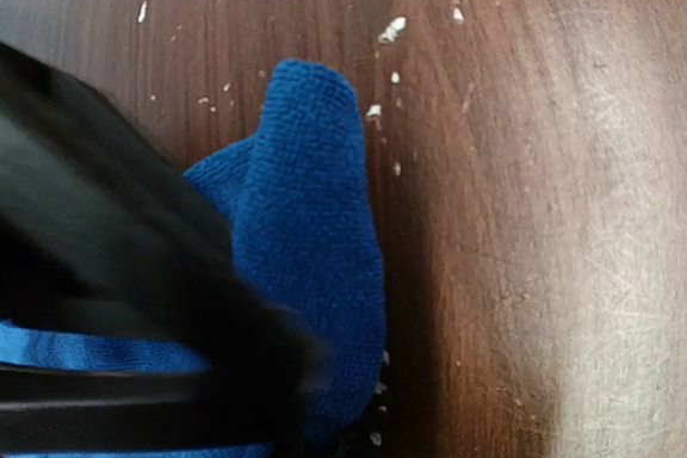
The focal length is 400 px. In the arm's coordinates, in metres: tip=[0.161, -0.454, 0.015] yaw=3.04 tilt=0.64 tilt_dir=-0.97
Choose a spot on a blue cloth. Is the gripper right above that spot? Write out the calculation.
Blue cloth: pixel (288, 184)
Spot straight below the gripper: (328, 425)
Gap right in the picture ≈ 0.003 m
Gap up in the picture ≈ 0.060 m
Picture right, in the arm's axes = (cos(yaw), sin(yaw)) = (cos(3.04), sin(3.04)) = (-0.995, 0.101)
Picture up, in the arm's axes = (-sin(yaw), cos(yaw)) = (-0.101, -0.995)
Move = gap right × picture right + gap up × picture up = 0.003 × (-0.995, 0.101) + 0.060 × (-0.101, -0.995) = (-0.009, -0.059) m
New position = tip + move = (0.161, -0.454) + (-0.009, -0.059) = (0.152, -0.513) m
Distance to move = √((-0.009)² + (-0.059)²) = 0.060 m
Lined up (within 0.02 m)? 0.060 ≥ 0.02, so no
